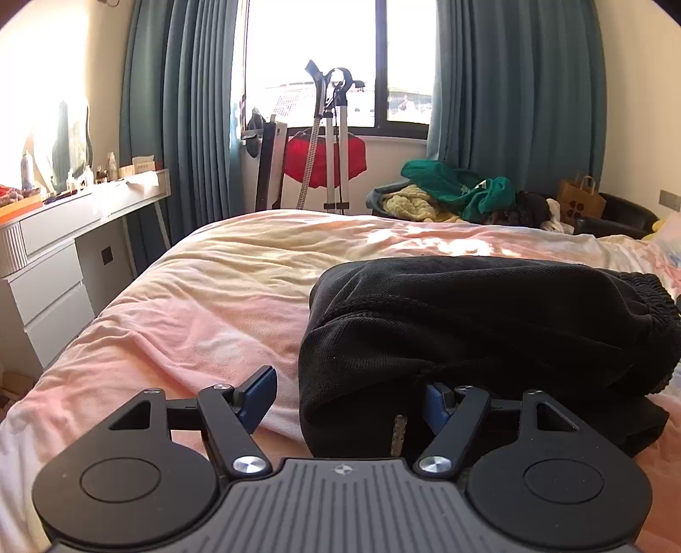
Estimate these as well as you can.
Input: For this image, determine the depth of the surface at <113, 107>. Answer in meters. Leave out the unit.
Output: 1.31
Input: What depth does the camera see the surface at <456, 48> at in meters? Leave out the unit.
Output: 1.25
Input: closer to camera: the surface at <333, 157> or the surface at <225, 119>?
Output: surface at <333, 157>
Input: how far away is the surface at <113, 107> from the surface at <333, 157>
Answer in meters. Leave out the unit.
Output: 1.50
